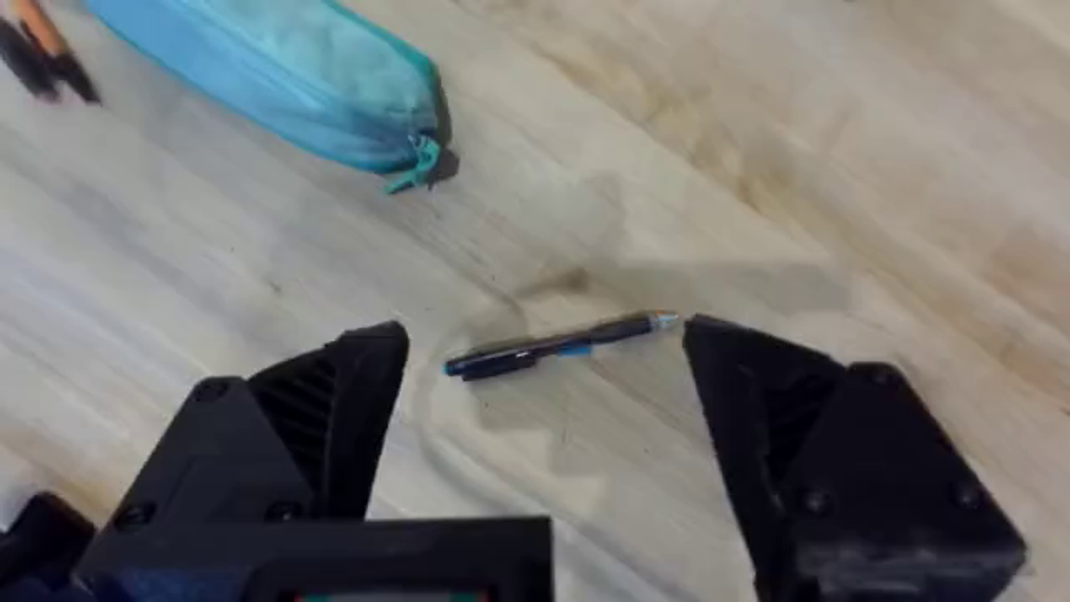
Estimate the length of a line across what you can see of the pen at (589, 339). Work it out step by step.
Actual span ≈ 14.5 cm
Opposite edges: (443, 370), (674, 322)
Span in pixels = √((674 − 443)² + (370 − 322)²) = 236 px
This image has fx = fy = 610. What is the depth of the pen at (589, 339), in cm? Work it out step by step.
Distance = focal length × actual span ÷ span in pixels = 610 × 14.5 ÷ 236 = 37.5 cm
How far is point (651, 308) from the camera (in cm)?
37.6
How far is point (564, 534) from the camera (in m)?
0.385
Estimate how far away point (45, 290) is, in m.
0.388
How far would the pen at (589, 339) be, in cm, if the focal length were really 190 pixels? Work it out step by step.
Distance = focal length × actual span ÷ span in pixels = 190 × 14.5 ÷ 236 = 11.7 cm
